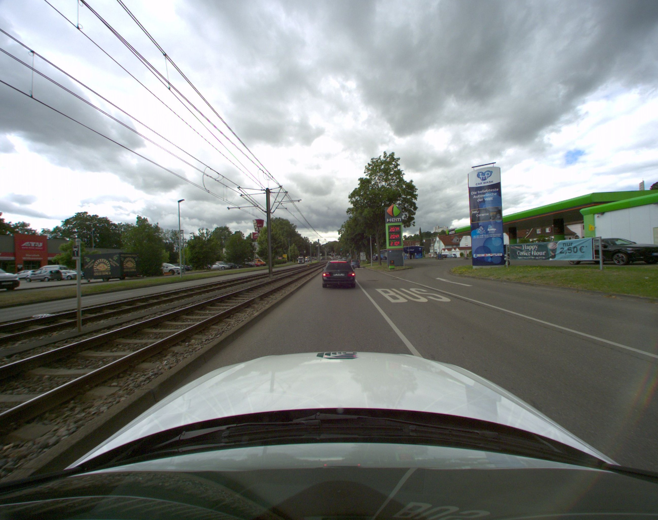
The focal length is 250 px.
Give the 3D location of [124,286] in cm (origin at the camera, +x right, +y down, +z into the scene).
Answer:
(-1591, 205, 1869)

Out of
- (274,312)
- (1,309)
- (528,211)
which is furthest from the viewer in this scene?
(528,211)

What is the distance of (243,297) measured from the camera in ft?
33.7

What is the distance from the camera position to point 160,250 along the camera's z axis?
30.2 meters

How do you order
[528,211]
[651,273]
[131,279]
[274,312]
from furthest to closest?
[528,211] > [131,279] > [651,273] > [274,312]

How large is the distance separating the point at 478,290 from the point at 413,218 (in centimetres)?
2717

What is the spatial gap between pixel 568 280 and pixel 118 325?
15063mm

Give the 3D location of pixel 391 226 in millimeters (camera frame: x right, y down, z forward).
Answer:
(7346, -4027, 31190)

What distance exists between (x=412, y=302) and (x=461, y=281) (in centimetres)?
767

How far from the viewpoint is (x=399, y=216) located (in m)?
31.1

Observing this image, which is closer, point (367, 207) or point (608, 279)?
point (608, 279)

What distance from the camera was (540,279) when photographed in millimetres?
11094

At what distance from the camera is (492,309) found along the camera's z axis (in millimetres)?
7028

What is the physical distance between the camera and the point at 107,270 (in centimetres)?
2409

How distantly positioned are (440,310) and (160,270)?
33.8 m

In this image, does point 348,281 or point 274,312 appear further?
point 348,281

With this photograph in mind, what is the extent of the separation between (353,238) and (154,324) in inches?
1918

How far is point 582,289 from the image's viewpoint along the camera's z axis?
8.68 metres

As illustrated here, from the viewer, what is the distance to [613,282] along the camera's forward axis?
8438 mm

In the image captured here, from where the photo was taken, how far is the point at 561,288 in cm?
947

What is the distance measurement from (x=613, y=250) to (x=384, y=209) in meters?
21.1

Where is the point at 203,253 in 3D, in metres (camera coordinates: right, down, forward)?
(-22.86, -0.88, 43.23)
